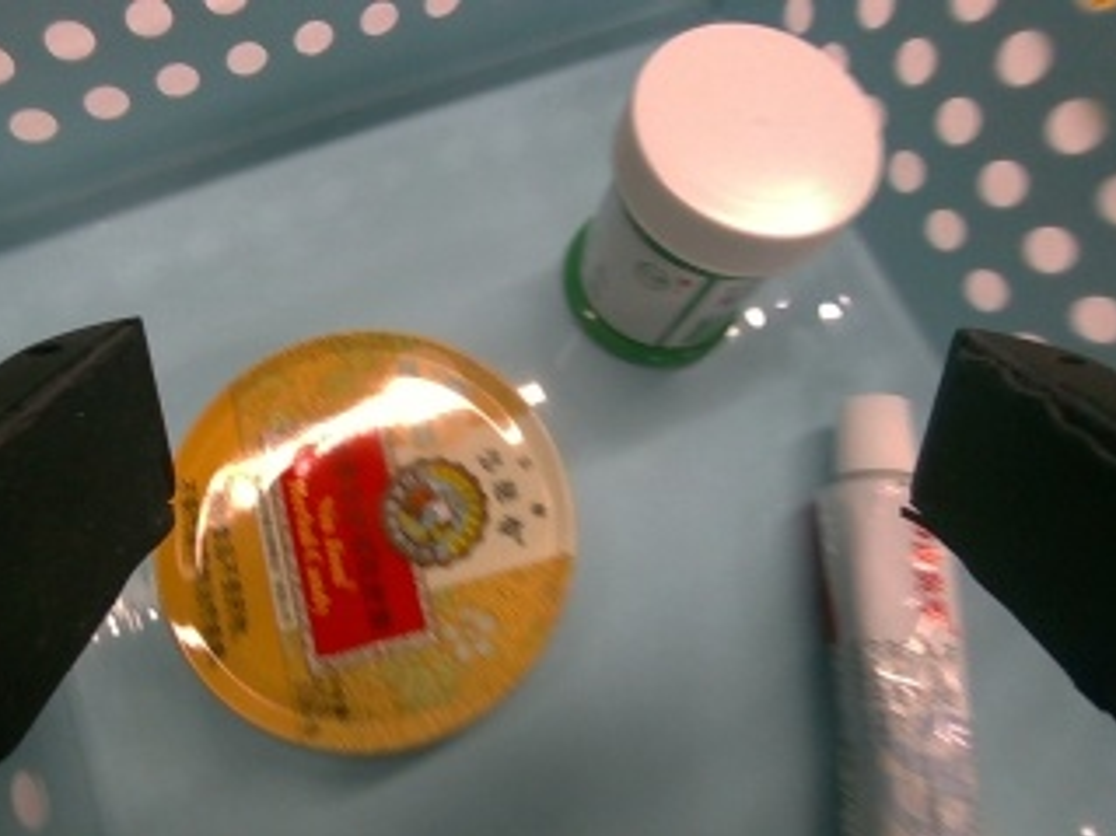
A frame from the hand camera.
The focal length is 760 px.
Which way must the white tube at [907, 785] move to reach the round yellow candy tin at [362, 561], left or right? Left
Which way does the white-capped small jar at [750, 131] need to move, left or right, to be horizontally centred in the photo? Left
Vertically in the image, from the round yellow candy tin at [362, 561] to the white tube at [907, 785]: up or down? Down
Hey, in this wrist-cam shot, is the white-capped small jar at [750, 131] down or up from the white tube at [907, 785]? Up
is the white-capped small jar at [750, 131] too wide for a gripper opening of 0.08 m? No
